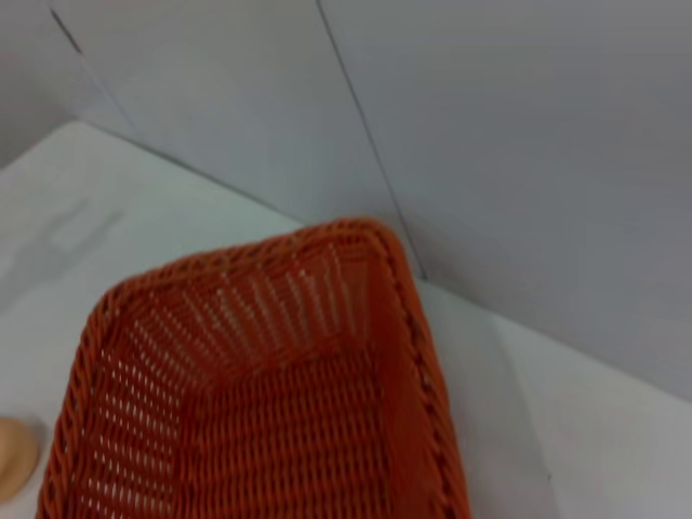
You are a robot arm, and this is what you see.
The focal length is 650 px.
[request] Please tell me whether pixel <503, 250> or pixel <318, 210> is farther from the camera. Tell me briefly.
[reply] The more distant is pixel <318, 210>.
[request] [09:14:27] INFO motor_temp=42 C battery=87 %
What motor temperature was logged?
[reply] The logged motor temperature was 42 C.
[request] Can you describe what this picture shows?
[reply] A reddish-orange woven basket sits on a white surface next to pale grey panels, with part of a round tan object at the left edge.
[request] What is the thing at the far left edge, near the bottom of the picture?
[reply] It's a rounded, tan object that is blurry and partly cut off, so I can't tell exactly what it is.
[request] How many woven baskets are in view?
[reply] Just one.
